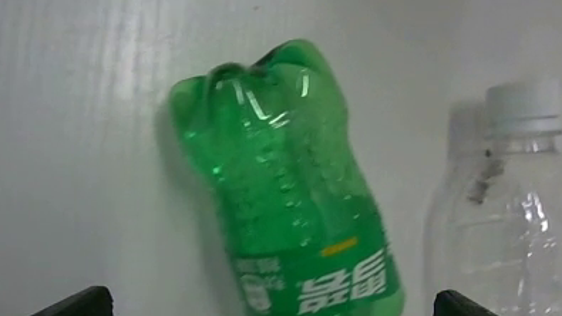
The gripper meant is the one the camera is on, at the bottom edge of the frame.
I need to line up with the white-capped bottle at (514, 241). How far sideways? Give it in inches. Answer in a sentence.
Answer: The side offset from the fingertips to the white-capped bottle at (514, 241) works out to 4.3 in right.
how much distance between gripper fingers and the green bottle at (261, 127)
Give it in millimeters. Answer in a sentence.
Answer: From the end effector fingertips to the green bottle at (261, 127) it is 62 mm.
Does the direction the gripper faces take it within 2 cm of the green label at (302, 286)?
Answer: Nope
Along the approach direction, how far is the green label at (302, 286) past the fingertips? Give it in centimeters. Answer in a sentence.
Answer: In the gripper's forward direction, the gap from the tips to the green label at (302, 286) measures 2.6 cm.
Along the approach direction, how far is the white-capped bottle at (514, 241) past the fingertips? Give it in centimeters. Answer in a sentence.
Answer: The along-axis distance from the fingertips to the white-capped bottle at (514, 241) works out to 8.4 cm.
